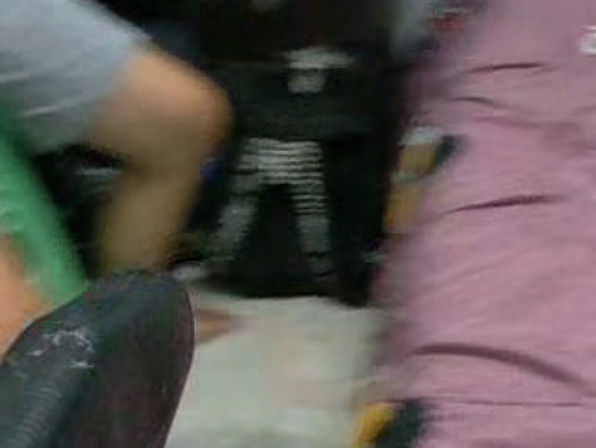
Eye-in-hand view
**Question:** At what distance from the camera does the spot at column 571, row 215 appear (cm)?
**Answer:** 73 cm

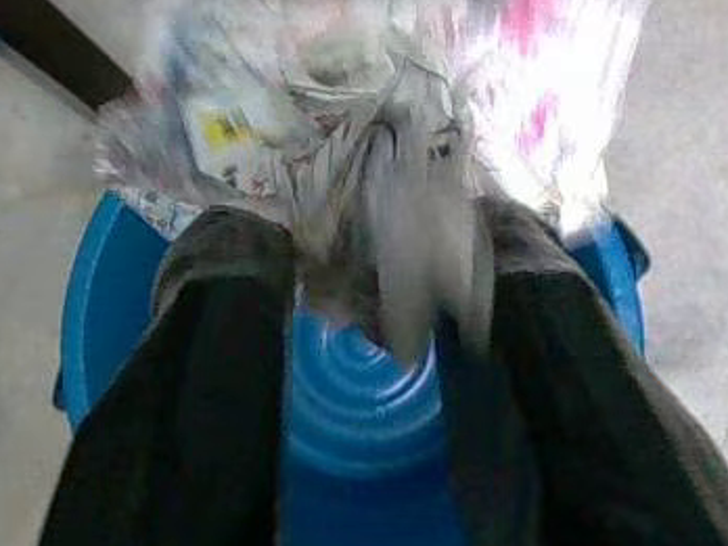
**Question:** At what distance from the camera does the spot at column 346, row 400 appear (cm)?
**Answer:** 62 cm

